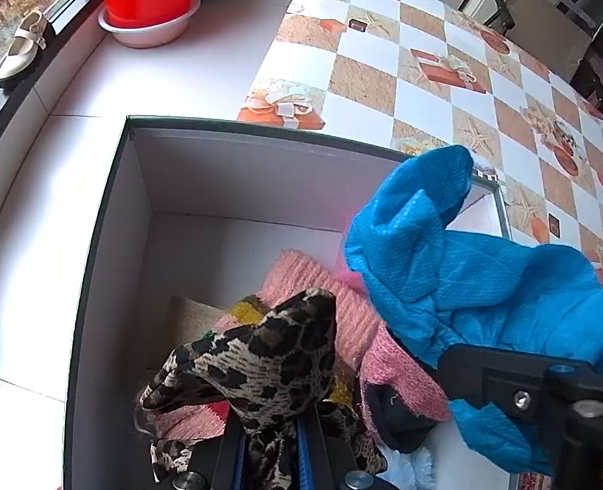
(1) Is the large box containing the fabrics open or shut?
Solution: Open
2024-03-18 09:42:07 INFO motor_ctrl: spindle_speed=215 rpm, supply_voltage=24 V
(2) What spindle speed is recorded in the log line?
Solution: The recorded spindle speed is 215 rpm.
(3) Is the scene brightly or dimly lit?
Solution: Brightly
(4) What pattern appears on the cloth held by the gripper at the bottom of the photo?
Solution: Leopard print
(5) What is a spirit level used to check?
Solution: Whether a surface is level or plumb
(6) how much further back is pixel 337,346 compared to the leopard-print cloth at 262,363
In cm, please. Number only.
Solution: 13.4
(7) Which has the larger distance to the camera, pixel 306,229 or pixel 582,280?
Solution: pixel 306,229
